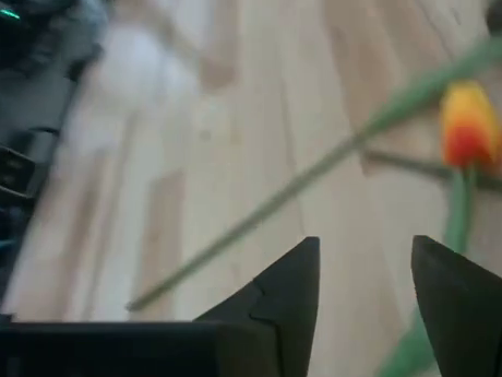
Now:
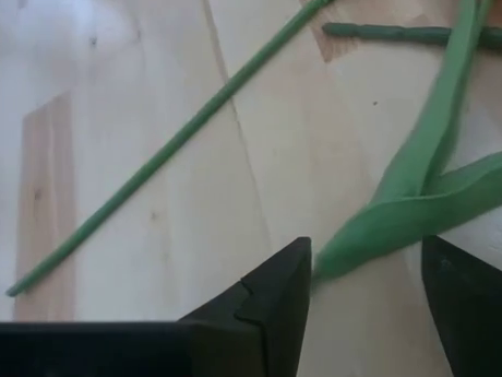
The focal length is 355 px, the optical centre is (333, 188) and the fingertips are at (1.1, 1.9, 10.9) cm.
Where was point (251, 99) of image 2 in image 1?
[310, 197]
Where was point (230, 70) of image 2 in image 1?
[298, 172]
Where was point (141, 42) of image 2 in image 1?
[237, 139]
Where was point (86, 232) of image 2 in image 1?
[185, 272]
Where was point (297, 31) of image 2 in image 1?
[348, 153]
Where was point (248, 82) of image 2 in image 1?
[309, 185]
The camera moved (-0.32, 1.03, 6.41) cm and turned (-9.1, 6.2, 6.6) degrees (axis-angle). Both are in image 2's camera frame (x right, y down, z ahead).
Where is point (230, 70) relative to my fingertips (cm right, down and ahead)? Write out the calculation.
Same point in image 1: (298, 172)
Lens distortion: small
With the camera's turn undone = (298, 172) rotated by (9.1, -6.2, -6.6) degrees = (253, 121)
Parallax in y = 121 - 70 = 51 px
Pixels from centre = 121 - 188 = -67 px
Depth = (focal length × move down - pixels from centre × move ahead) / parallax = (355 × 1.03 - (-67) × 6.41) / 51 = (365.65 - (-429.47)) / 51 = 795.12 / 51 = 15.6 cm
Right of the camera = (x - centre x) × depth / focal length = (230 - 333) × 15.6 / 355 = -4.5 cm
Down from the camera = (y - centre y) × depth / focal length = (70 - 188) × 15.6 / 355 = -5.2 cm
From the fingertips = (right, down, depth) - fingertips = (-4.5, -5.2, 15.6) - (1.1, 1.9, 10.9) = (-5.6, -7.1, 4.7) cm
If I closed now, would that point be between the fingertips? no
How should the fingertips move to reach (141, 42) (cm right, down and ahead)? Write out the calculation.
Same point in image 1: (237, 139)
Lens distortion: small
With the camera's turn undone = (237, 139) rotated by (9.1, -6.2, -6.6) degrees = (181, 92)
Parallax in y = 92 - 42 = 50 px
Pixels from centre = 92 - 188 = -96 px
Depth = (focal length × move down - pixels from centre × move ahead) / parallax = (355 × 1.03 - (-96) × 6.41) / 50 = (365.65 - (-615.36)) / 50 = 981.01 / 50 = 19.6 cm
Right of the camera ≈ -10.7 cm
Down from the camera ≈ -8.2 cm
From the fingertips = (right, down, depth) - fingertips = (-10.7, -8.2, 19.6) - (1.1, 1.9, 10.9) = (-11.8, -10.1, 8.7) cm
If I closed now, would that point be between the fingertips? no
